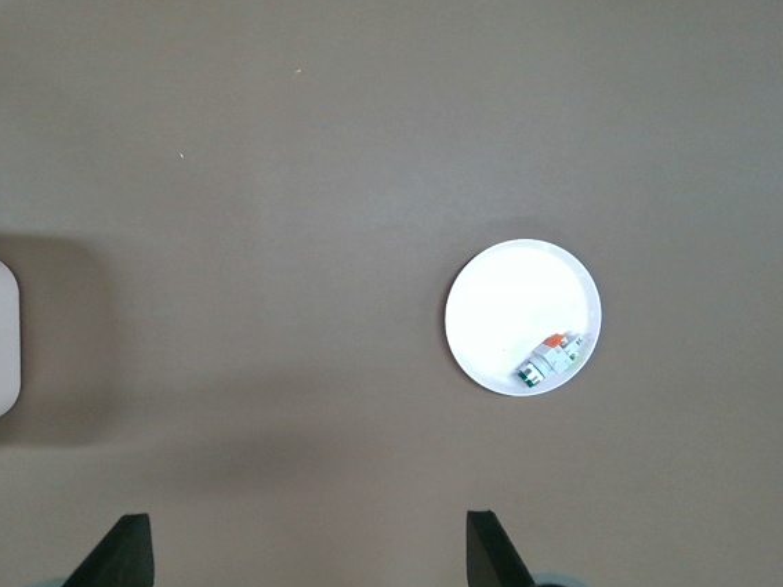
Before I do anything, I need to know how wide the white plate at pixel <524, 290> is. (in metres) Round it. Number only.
0.18
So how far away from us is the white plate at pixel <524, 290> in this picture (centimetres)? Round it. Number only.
63
